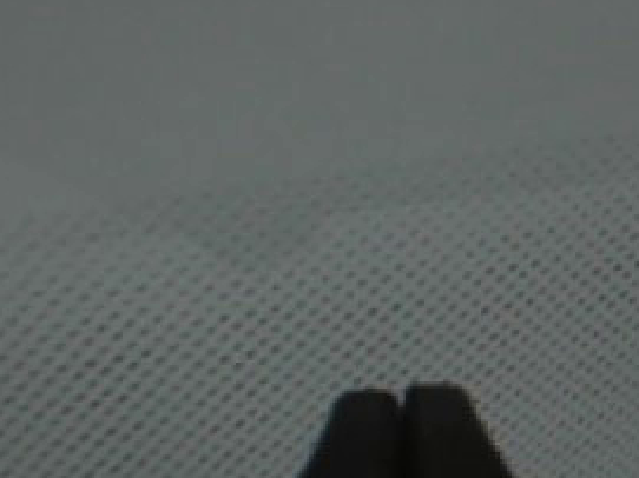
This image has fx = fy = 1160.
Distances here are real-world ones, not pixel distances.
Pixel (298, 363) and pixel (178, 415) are 20 millimetres apart.
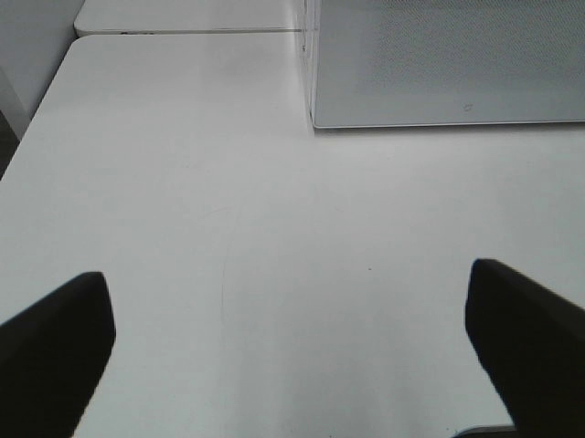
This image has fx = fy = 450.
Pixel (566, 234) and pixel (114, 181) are 475 millimetres apart.
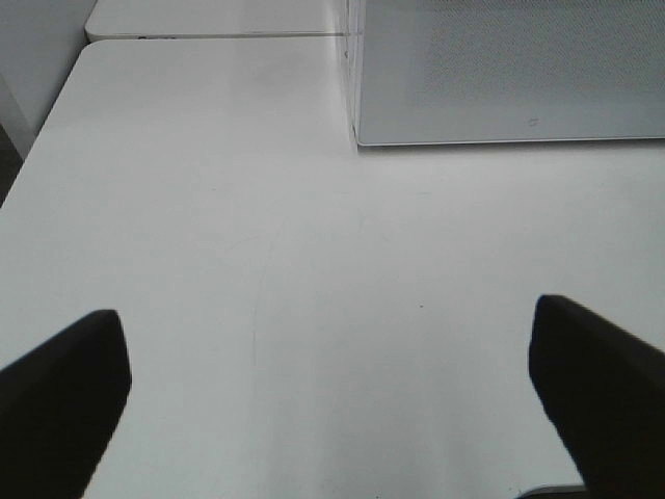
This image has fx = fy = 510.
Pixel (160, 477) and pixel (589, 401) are 317 millimetres apart.
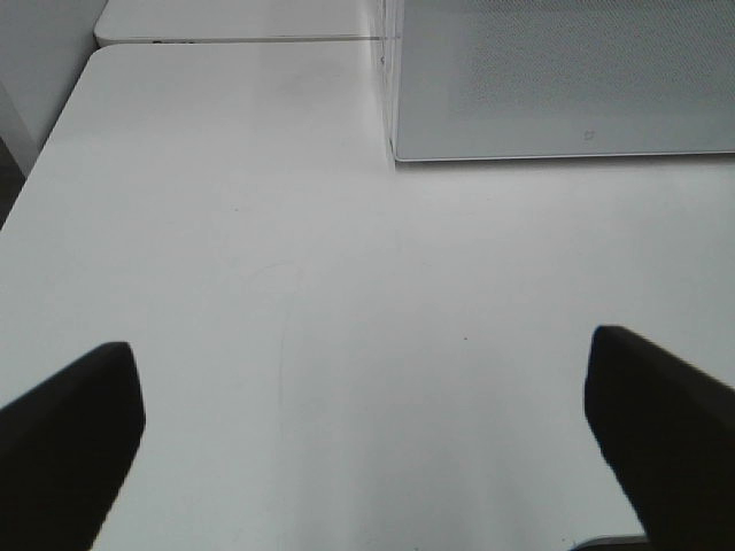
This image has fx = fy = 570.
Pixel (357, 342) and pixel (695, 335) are 250 millimetres apart.
